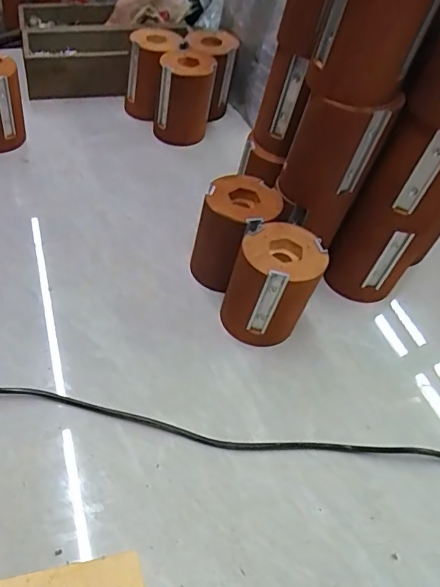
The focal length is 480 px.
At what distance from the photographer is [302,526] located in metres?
0.40

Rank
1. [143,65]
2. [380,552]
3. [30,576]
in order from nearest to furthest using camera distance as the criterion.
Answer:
[30,576]
[380,552]
[143,65]

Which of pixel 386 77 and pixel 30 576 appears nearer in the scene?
pixel 30 576

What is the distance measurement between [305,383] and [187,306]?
14.9 cm

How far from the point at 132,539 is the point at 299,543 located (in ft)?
0.45

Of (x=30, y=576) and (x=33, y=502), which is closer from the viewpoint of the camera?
(x=30, y=576)

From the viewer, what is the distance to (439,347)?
1.846 feet

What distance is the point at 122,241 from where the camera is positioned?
59.0 centimetres

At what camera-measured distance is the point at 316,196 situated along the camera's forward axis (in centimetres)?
52.0

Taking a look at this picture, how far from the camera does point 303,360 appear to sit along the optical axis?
520mm

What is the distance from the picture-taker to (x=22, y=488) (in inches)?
14.20

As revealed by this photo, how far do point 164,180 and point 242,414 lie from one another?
37.1 centimetres

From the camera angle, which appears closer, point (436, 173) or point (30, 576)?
point (30, 576)

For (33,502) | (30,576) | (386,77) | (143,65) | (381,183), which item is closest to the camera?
(30,576)

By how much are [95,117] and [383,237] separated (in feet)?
1.55

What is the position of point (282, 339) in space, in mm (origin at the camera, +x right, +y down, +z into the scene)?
(58, 53, 524)

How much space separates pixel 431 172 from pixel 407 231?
6.1 centimetres

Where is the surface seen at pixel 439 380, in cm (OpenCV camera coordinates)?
(21.0, 9.5, 53.4)

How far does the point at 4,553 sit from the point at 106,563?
0.08 metres

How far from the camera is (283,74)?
543 mm

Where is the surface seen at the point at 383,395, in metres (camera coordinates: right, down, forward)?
(0.151, 0.105, 0.504)

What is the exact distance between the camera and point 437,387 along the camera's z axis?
0.53 meters

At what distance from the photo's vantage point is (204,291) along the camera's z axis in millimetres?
558
